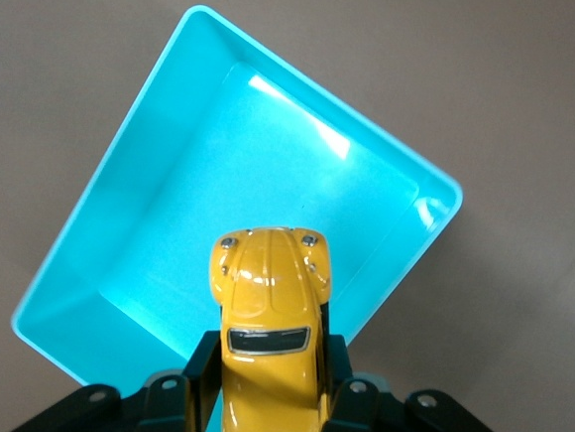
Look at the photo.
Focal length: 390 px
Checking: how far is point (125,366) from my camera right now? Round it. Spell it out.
thirty-seven centimetres
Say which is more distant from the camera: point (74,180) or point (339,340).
point (74,180)
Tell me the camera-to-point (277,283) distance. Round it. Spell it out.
fourteen centimetres
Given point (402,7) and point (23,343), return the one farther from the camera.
point (23,343)
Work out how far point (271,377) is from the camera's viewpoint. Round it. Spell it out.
thirteen centimetres
